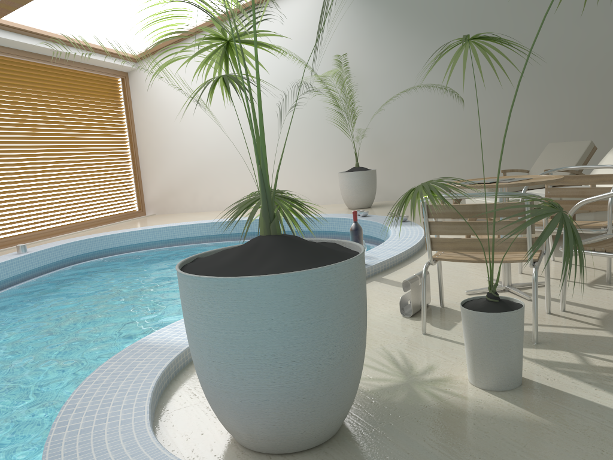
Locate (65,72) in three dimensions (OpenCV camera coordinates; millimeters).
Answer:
(-4390, -2863, 9671)

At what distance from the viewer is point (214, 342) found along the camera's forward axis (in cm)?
164

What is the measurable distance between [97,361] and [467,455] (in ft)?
8.78

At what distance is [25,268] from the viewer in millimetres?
6481

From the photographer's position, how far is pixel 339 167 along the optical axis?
1018cm

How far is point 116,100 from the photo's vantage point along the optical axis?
11.0 m

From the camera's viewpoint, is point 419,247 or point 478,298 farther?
point 419,247

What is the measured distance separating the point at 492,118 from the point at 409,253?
18.2ft

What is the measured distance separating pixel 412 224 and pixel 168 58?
23.0 feet

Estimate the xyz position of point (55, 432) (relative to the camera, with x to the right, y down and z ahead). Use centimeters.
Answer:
(-90, 72, 190)

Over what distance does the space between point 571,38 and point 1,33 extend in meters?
8.90

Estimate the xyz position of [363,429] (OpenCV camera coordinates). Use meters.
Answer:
(0.20, 0.71, 1.89)

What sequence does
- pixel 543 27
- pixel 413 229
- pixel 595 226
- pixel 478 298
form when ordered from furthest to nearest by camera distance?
pixel 543 27, pixel 413 229, pixel 595 226, pixel 478 298

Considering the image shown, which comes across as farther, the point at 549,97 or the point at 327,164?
the point at 327,164

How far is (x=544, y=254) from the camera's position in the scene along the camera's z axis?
2.88 meters

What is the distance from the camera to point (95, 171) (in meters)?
10.3

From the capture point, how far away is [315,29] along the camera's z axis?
9885 mm

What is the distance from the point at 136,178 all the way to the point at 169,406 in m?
9.74

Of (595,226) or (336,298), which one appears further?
(595,226)

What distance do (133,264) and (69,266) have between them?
98 centimetres

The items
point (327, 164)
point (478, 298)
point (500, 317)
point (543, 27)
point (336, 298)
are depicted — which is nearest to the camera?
point (336, 298)

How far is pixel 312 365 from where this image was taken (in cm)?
163

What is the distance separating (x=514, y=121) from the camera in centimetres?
921
